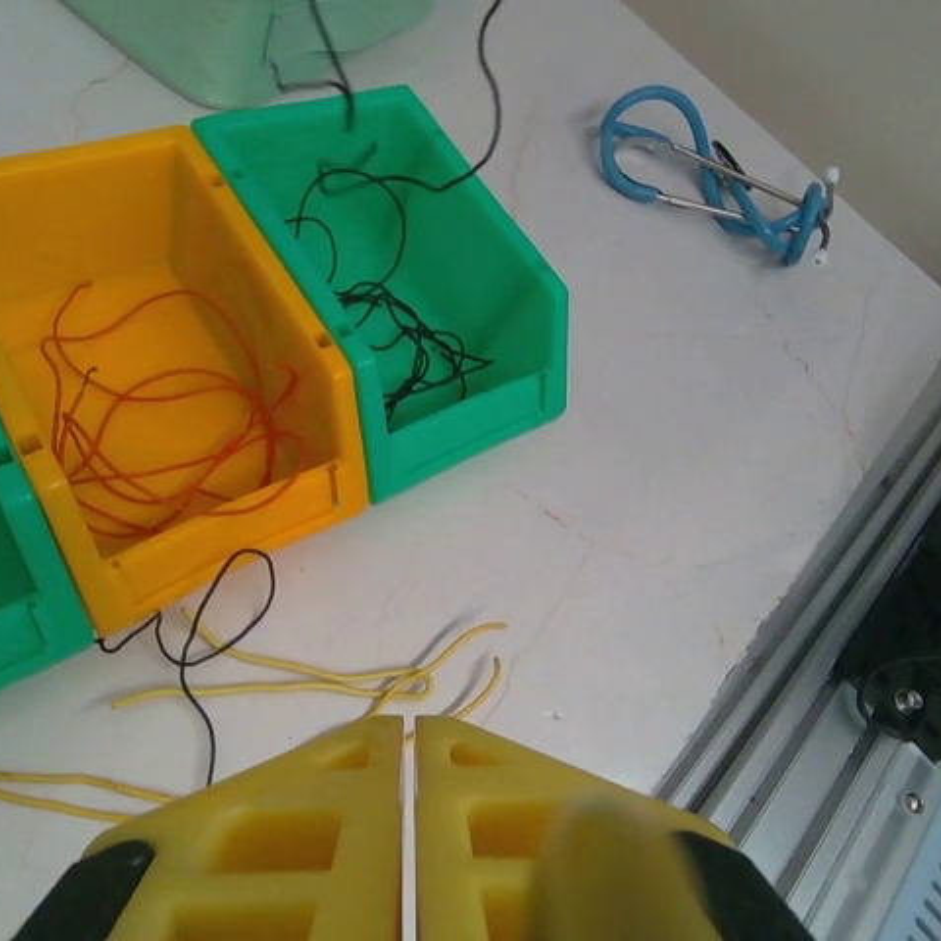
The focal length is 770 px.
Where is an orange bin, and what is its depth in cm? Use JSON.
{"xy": [165, 377], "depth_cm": 36.0}
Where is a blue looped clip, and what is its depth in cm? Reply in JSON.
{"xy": [789, 234], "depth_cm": 53.4}
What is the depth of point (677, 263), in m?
0.517
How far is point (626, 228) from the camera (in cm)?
51.6
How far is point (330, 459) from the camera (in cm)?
32.2
